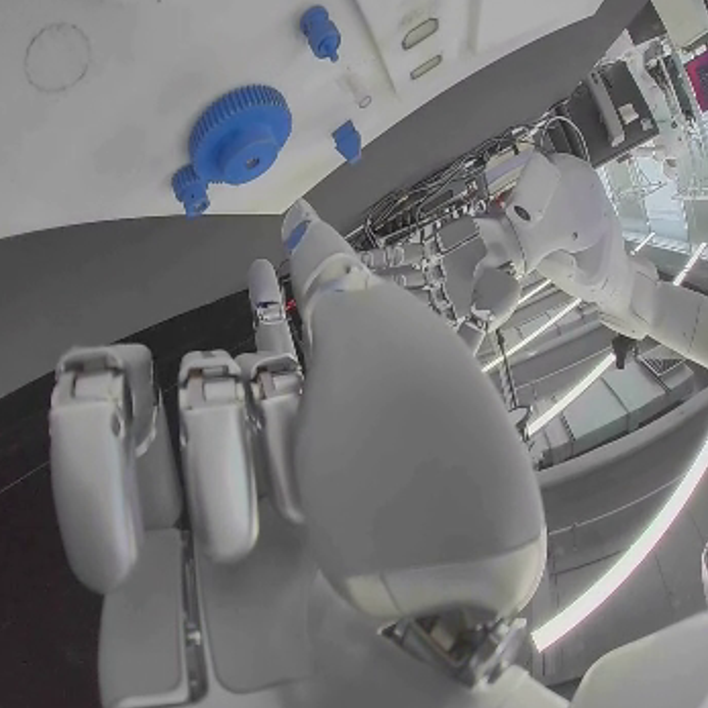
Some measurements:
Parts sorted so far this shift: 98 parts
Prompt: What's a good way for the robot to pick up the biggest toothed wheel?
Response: Grip it gently by the raised hub.

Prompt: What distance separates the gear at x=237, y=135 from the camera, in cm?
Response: 11.3

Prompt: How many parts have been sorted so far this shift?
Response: 98 parts

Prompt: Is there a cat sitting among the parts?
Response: No, there's no cat.

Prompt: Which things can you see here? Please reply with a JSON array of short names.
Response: ["blue gears", "white work surface", "robot hand", "robot arm", "cables", "light strips"]

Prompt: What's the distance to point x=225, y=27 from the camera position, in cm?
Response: 6.7

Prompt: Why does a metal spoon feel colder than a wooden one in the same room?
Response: Metal conducts heat away from your hand faster than wood does.

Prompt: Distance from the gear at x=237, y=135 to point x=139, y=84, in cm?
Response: 5.5

